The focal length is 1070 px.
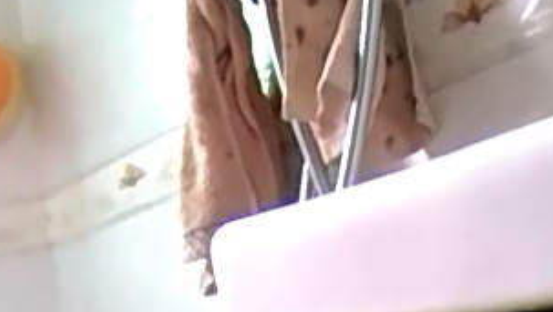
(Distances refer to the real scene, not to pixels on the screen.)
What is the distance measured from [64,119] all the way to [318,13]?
73.7 cm

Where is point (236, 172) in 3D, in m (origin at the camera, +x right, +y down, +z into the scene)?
(-0.033, 0.014, 0.908)

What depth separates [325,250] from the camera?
29.1cm

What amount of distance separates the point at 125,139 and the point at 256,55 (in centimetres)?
52.0

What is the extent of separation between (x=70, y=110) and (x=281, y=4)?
0.727 m

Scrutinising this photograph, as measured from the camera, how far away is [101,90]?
1450 mm

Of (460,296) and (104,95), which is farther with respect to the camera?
(104,95)

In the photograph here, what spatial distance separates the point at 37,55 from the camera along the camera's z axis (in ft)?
4.745

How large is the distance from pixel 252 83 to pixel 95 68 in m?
0.543

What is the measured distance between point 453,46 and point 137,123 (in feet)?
2.338

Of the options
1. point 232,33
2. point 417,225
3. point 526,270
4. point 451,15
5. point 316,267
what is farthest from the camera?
point 232,33

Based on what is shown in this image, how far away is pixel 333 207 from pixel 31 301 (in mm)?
1212

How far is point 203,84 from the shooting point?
3.005 ft

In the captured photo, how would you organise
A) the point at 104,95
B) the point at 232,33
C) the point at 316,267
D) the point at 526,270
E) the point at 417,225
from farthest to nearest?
1. the point at 104,95
2. the point at 232,33
3. the point at 316,267
4. the point at 417,225
5. the point at 526,270

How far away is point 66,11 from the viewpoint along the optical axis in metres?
1.441

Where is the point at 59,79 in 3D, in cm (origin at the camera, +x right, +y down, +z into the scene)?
(-28.7, -10.2, 145.4)

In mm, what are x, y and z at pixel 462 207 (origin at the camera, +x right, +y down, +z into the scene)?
(44, 12, 250)

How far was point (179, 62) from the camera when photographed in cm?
142.5

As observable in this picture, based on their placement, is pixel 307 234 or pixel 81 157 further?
pixel 81 157

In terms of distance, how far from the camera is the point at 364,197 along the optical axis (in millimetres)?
284

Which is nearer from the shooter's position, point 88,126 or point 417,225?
point 417,225

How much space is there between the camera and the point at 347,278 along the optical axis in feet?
0.933

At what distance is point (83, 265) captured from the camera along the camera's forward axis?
4.656 feet
